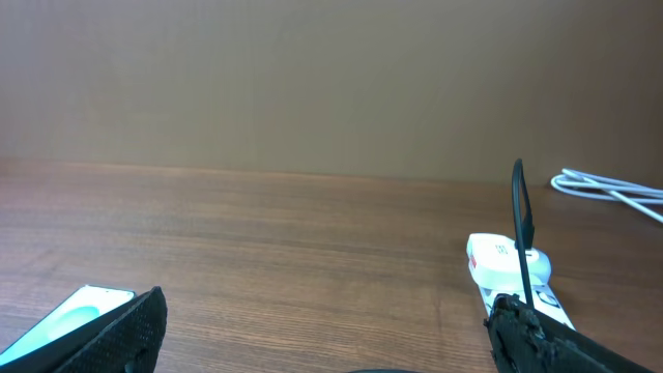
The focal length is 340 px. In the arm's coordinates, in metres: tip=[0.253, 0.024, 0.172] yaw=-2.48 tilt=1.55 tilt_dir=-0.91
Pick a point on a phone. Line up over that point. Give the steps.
Phone: pixel (93, 300)
Spot straight below the gripper: below the picture
Error right in the picture ≈ -0.240 m
Error up in the picture ≈ 0.184 m
Picture right, in the arm's axes = (cos(yaw), sin(yaw)) = (cos(-2.48), sin(-2.48)) = (-0.789, -0.614)
Picture up, in the arm's axes = (-sin(yaw), cos(yaw)) = (0.614, -0.789)
Move = error right × picture right + error up × picture up = -0.240 × (-0.789, -0.614) + 0.184 × (0.614, -0.789) = (0.302, 0.002) m
New position = tip + move = (0.253, 0.024) + (0.302, 0.002) = (0.555, 0.026) m
Distance to move = √(0.302² + 0.002²) = 0.302 m
Already lined up (within 0.02 m)? 0.302 ≥ 0.02, so no
